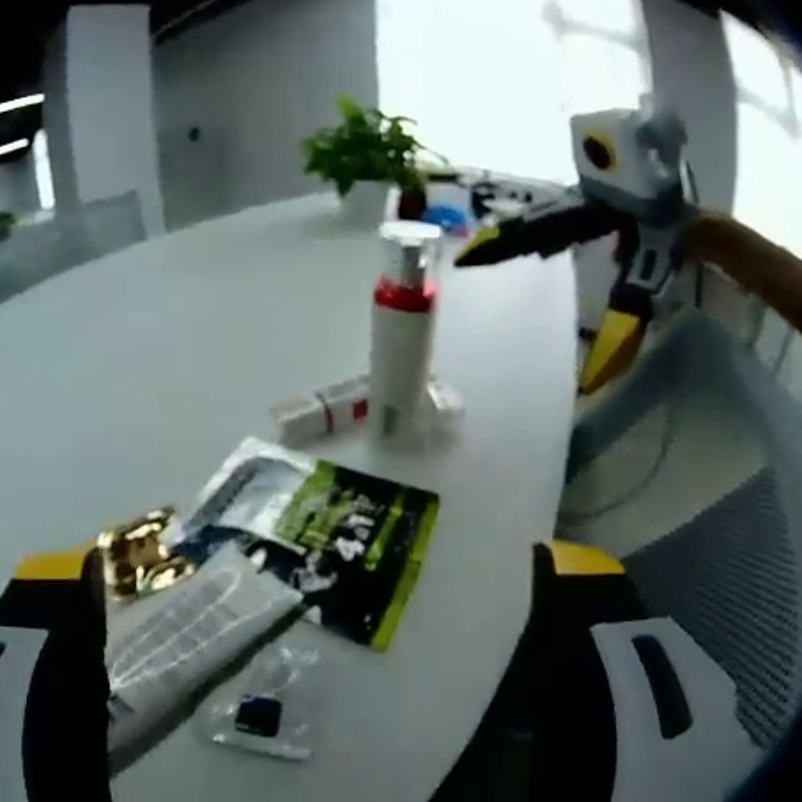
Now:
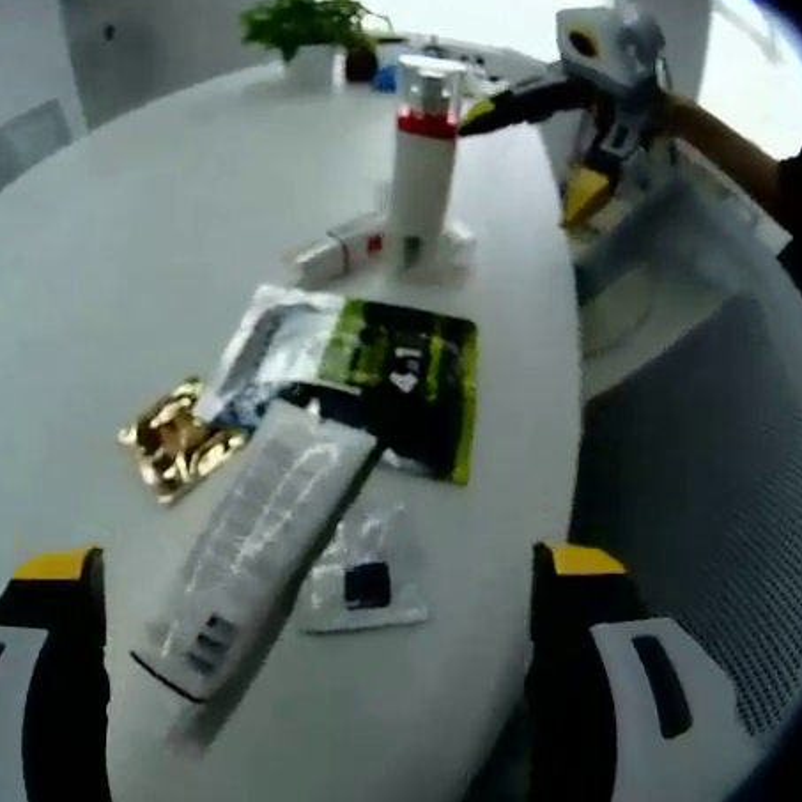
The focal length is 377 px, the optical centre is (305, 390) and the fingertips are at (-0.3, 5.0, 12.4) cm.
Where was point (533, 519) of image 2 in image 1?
[449, 696]
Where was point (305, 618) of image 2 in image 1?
[202, 725]
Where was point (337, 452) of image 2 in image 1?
[264, 601]
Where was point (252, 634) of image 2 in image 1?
[148, 722]
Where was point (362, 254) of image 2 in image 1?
[346, 418]
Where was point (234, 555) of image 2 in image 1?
[150, 660]
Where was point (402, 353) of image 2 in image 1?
[355, 520]
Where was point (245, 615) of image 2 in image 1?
[143, 705]
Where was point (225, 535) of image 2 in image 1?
[148, 643]
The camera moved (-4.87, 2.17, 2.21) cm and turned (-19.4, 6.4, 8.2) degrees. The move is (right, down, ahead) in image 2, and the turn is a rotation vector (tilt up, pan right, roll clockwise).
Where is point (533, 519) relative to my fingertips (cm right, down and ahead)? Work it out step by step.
In image 1: (449, 696)
Lens distortion: noticeable, but triangulation still works here
With the camera's turn undone = (449, 696) rotated by (19.4, -6.4, -8.2) degrees = (408, 504)
Shift in x = 408 − 533 = -125 px
Pixels from centre = 408 − 305 = 103 px
Depth = (focal length × move right − pixels from centre × move ahead) ÷ shift = (377 × (-4.87) − 103 × 2.21) ÷ (-125) = (-1835.99 − 227.63) ÷ (-125) = -2063.62 ÷ (-125) = 16.5 cm
Right of the camera ≈ 12.1 cm
Down from the camera ≈ 6.9 cm
From the fingertips = (right, down, depth) − fingertips = (12.1, 6.9, 16.5) − (-0.3, 5.0, 12.4) = (12.4, 1.9, 4.1) cm
Between the fingers? no
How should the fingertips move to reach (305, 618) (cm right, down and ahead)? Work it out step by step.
In image 1: (202, 725)
Lens distortion: too large to triangulate
Estimated depth ≈ 15.1 cm
Right of the camera ≈ 0.0 cm
Down from the camera ≈ 10.5 cm
From the fingertips = (right, down, depth) − fingertips = (0.0, 10.5, 15.1) − (-0.3, 5.0, 12.4) = (0.3, 5.5, 2.7) cm
Between the fingers? no
